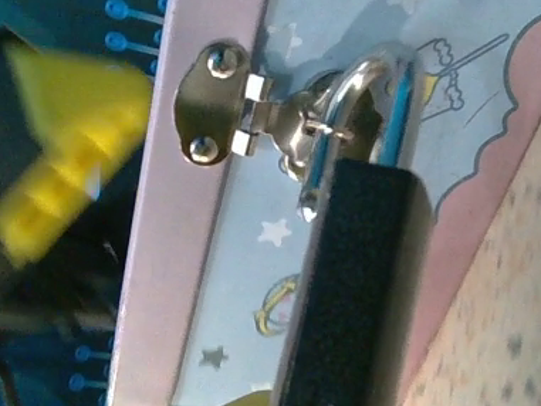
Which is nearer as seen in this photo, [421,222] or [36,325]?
[421,222]

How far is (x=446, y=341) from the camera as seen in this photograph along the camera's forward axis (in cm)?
13.0

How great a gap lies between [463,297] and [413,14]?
0.064 meters

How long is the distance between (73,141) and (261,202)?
6.2 cm

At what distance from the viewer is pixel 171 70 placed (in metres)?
0.106

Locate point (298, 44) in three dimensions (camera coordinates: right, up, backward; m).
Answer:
(0.005, 0.029, -0.104)

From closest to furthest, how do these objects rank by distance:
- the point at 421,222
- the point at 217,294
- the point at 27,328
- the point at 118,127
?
the point at 421,222, the point at 217,294, the point at 118,127, the point at 27,328

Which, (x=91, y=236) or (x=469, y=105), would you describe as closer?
(x=469, y=105)

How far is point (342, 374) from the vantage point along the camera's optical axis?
5.4 centimetres

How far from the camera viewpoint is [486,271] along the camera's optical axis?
0.120 m

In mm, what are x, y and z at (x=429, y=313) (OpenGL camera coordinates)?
(38, -27, -133)

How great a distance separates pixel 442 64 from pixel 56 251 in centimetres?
17.2

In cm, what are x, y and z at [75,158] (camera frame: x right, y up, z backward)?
(-5.4, 1.2, -15.6)

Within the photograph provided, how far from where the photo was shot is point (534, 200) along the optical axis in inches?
4.26

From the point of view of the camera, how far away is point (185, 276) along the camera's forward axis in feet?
0.426

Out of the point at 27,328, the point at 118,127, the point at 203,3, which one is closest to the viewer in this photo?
the point at 203,3

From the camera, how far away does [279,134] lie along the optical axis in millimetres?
109

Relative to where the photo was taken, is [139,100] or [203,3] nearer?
[203,3]

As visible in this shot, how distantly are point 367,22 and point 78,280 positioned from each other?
170mm

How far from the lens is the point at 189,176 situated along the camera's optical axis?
0.386 feet

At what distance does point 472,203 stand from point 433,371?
0.043 m

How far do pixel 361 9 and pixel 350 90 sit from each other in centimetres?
1.9

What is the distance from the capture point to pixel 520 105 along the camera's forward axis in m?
0.111
